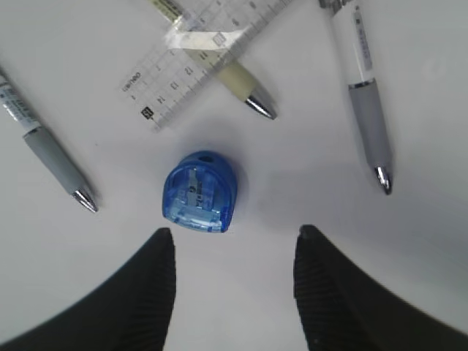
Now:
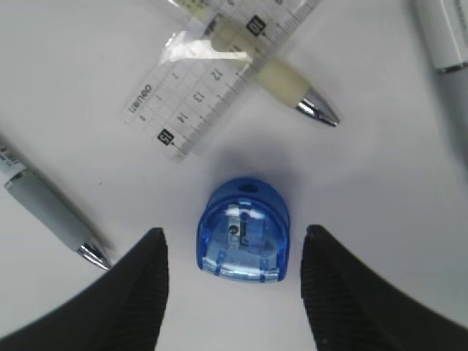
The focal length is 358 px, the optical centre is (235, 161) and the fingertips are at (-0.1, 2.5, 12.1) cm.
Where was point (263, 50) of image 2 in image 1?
[223, 57]
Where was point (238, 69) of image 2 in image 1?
[204, 69]
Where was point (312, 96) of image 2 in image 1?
[256, 94]
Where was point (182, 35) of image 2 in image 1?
[166, 39]
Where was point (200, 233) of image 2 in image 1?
[166, 189]
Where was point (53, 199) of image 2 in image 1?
[58, 152]
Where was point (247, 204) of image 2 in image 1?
[203, 170]
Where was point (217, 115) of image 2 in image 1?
[186, 101]
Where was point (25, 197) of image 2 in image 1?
[37, 147]
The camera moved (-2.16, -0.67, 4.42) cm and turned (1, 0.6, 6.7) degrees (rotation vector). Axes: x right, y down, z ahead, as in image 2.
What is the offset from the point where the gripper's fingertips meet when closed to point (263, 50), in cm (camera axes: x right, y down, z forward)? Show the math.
Same point in image 1: (223, 57)
Lens distortion: small
Corrected for the turn = (223, 57) rotated by (-1, -0.6, -6.7) degrees = (208, 66)
Shift in x = 208 − 263 = -55 px
Pixels from centre = 208 − 235 = -27 px
Depth = (focal length × move right − pixels from centre × move ahead) ÷ shift = (358 × (-2.16) − (-27) × 4.42) ÷ (-55) = (-773.28 − (-119.34)) ÷ (-55) = -653.94 ÷ (-55) = 11.9 cm
Right of the camera = (x − centre x) × depth ÷ focal length = (263 − 235) × 11.9 ÷ 358 = 0.9 cm
Down from the camera = (y − centre y) × depth ÷ focal length = (50 − 161) × 11.9 ÷ 358 = -3.7 cm
Offset = (right, down, depth) − fingertips = (0.9, -3.7, 11.9) − (-0.1, 2.5, 12.1) = (1.0, -6.2, -0.2) cm
If I closed now, would that point be between the fingertips? no
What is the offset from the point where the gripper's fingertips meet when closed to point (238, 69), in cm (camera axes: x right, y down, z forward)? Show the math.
Same point in image 1: (204, 69)
Lens distortion: small
Corrected for the turn = (204, 69) rotated by (-1, -0.6, -6.7) degrees = (190, 80)
Shift in x = 190 − 238 = -48 px
Pixels from centre = 190 − 235 = -45 px
Depth = (focal length × move right − pixels from centre × move ahead) ÷ shift = (358 × (-2.16) − (-45) × 4.42) ÷ (-48) = (-773.28 − (-198.9)) ÷ (-48) = -574.38 ÷ (-48) = 12.0 cm
Right of the camera = (x − centre x) × depth ÷ focal length = (238 − 235) × 12.0 ÷ 358 = 0.1 cm
Down from the camera = (y − centre y) × depth ÷ focal length = (69 − 161) × 12.0 ÷ 358 = -3.1 cm
Offset = (right, down, depth) − fingertips = (0.1, -3.1, 12.0) − (-0.1, 2.5, 12.1) = (0.2, -5.6, -0.1) cm
If I closed now, would that point be between the fingertips? no
